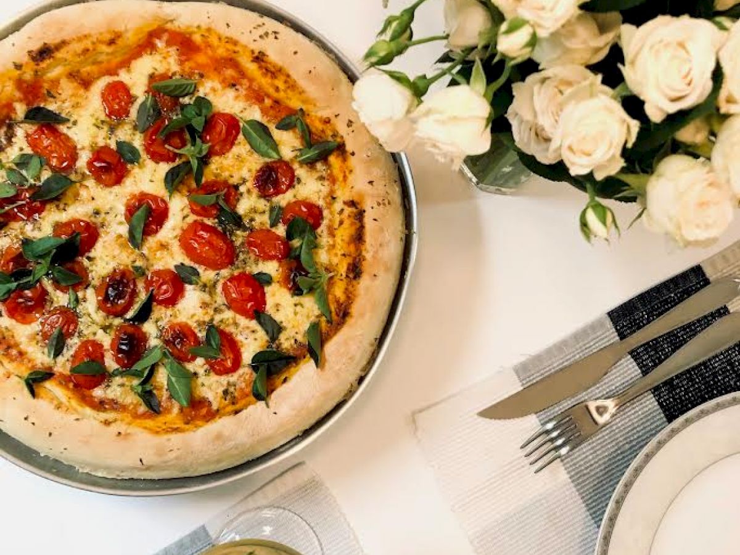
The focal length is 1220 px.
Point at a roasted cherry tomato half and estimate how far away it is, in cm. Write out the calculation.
Pixel: (207, 245)
Edge pixels: (182, 230), (233, 263)
Apparent span = sqrt((233 - 182)^2 + (263 - 230)^2) = 61 px
True span: about 4.2 cm
Distance from the camera = focal length * true span / apparent span = 1220 * 4.2 / 61 = 84.0 cm
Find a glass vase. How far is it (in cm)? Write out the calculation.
Pixel: (496, 169)
Edge pixels: (462, 164), (531, 174)
Apparent span = sqrt((531 - 462)^2 + (174 - 164)^2) = 70 px
True span: about 5.0 cm
Distance from the camera = focal length * true span / apparent span = 1220 * 5.0 / 70 = 87.1 cm
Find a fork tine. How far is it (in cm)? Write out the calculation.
Pixel: (550, 437)
Edge pixels: (524, 454), (574, 422)
Apparent span = sqrt((574 - 524)^2 + (454 - 422)^2) = 59 px
True span: about 4.3 cm
Distance from the camera = focal length * true span / apparent span = 1220 * 4.3 / 59 = 88.9 cm
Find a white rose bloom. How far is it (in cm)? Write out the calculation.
Pixel: (670, 62)
Edge pixels: (645, 111), (696, 19)
Apparent span = sqrt((696 - 645)^2 + (111 - 19)^2) = 105 px
True span: about 5.4 cm
Distance from the camera = focal length * true span / apparent span = 1220 * 5.4 / 105 = 62.7 cm
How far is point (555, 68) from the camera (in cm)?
65.8
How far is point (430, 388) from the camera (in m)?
0.91
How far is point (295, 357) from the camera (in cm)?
84.8
